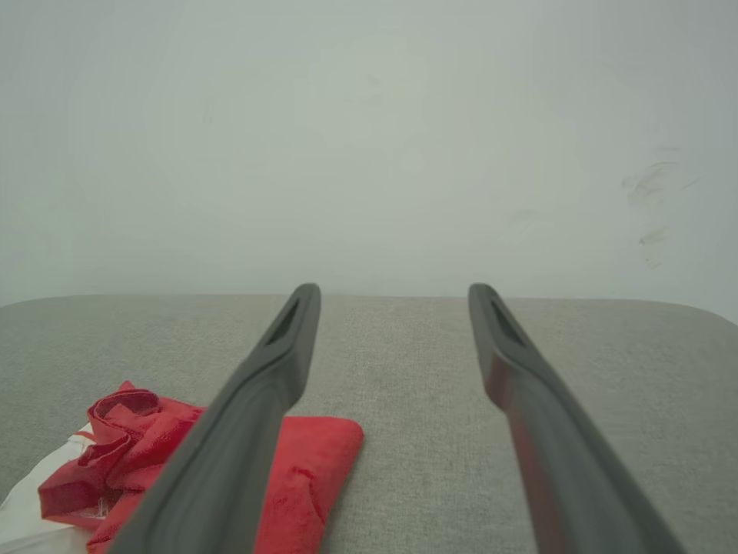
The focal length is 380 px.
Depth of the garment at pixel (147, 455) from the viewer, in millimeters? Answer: 228 mm
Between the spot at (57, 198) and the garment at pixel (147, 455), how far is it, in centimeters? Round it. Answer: 82 cm
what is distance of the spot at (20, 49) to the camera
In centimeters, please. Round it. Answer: 69 cm
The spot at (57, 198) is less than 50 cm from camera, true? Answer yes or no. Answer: no
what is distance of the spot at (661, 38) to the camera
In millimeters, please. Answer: 492 mm
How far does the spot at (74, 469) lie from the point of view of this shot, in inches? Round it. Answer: 8 in
